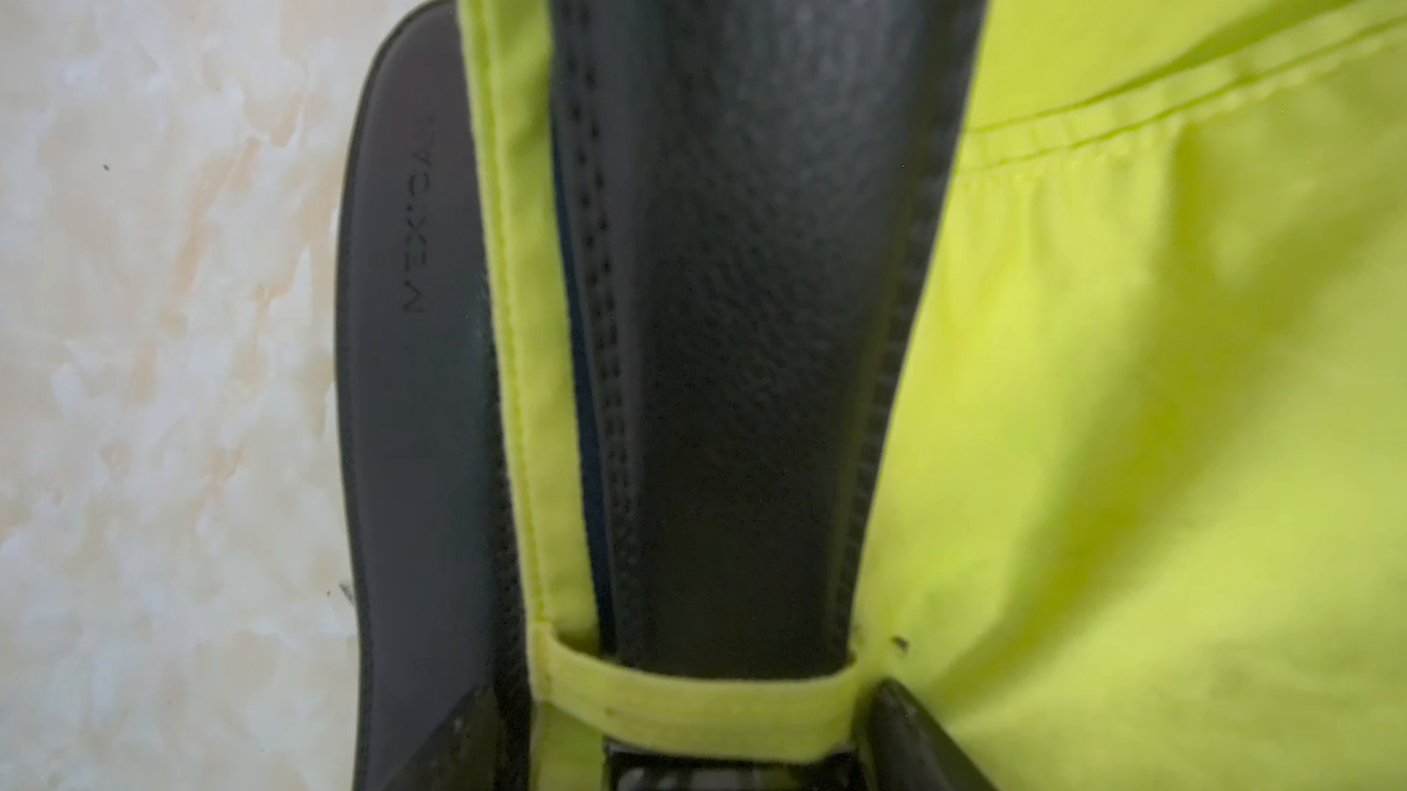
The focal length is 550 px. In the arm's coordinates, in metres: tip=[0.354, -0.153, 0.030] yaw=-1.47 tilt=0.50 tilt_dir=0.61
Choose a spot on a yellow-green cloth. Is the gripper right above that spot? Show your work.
Yellow-green cloth: pixel (1169, 576)
Going straight down, the gripper lands at: (689, 719)
Offset right in the image ~ 0.076 m
Offset up in the image ~ 0.025 m
Image right, in the arm's axes = (cos(yaw), sin(yaw)) = (cos(-1.47), sin(-1.47)) = (0.101, -0.995)
Image up, in the arm's axes = (-sin(yaw), cos(yaw)) = (0.995, 0.101)
Move = offset right * image right + offset up * image up = 0.076 * (0.101, -0.995) + 0.025 * (0.995, 0.101) = (0.033, -0.073) m
New position = tip + move = (0.354, -0.153) + (0.033, -0.073) = (0.387, -0.226) m
Distance to move = sqrt(0.033**2 + (-0.073)**2) = 0.080 m
Lined up (within 0.02 m)? 0.080 >= 0.02, so no
